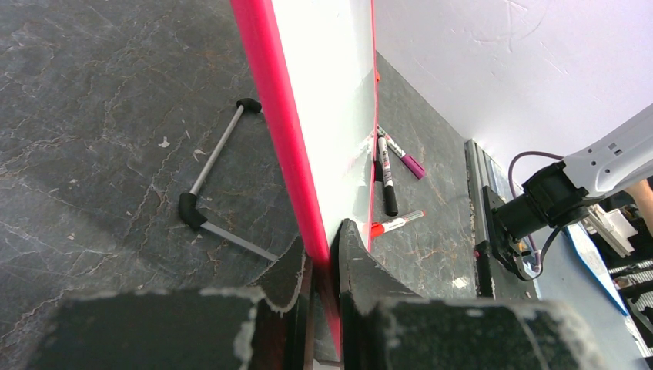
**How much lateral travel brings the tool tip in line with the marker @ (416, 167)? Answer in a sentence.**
I'd say 12.5 cm right.

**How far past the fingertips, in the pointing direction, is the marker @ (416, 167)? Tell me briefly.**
About 24.6 cm.

